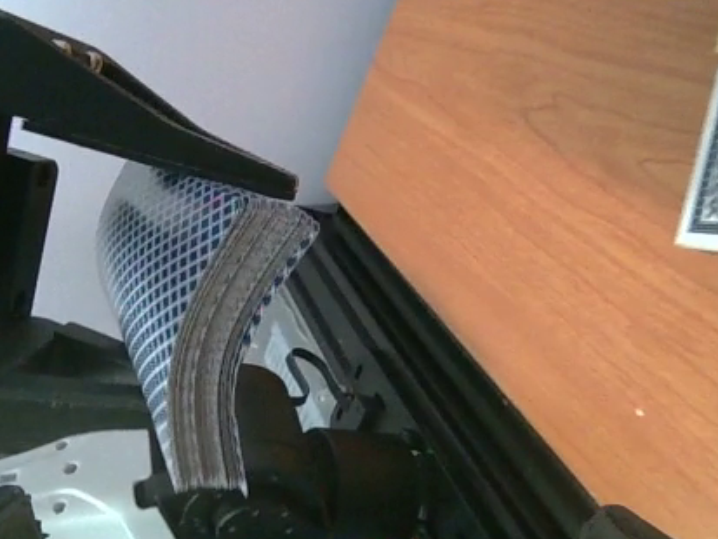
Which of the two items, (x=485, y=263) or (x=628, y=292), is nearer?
(x=628, y=292)

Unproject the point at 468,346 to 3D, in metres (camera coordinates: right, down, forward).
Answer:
(0.057, 0.041, 0.362)

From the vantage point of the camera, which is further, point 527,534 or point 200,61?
point 200,61

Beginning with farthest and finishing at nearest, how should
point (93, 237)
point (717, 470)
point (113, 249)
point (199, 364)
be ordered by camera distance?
point (93, 237) → point (717, 470) → point (113, 249) → point (199, 364)

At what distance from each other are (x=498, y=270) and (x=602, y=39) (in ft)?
0.386

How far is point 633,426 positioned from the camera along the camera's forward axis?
268mm

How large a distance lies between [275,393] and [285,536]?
0.066 metres

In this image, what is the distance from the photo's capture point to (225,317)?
12.6cm

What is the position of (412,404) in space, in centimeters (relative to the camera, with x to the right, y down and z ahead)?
(3.1, 7.9, 39.8)

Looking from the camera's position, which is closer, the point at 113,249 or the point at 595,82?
the point at 113,249

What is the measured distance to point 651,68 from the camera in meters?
0.296

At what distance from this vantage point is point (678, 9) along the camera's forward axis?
0.291m

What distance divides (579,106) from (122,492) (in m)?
0.271

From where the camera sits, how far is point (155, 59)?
1.697ft

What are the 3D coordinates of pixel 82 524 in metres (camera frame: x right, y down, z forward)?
(-0.119, 0.109, 0.279)

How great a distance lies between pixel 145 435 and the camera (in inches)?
11.99

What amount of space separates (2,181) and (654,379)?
0.769ft

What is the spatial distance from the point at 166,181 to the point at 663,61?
0.224m

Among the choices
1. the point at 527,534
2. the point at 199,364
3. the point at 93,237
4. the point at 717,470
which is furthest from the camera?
the point at 93,237

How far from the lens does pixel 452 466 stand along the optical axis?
13.96 inches

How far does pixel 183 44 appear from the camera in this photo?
519mm

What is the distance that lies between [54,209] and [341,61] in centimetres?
26.5

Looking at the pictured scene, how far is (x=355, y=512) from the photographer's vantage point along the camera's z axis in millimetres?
332
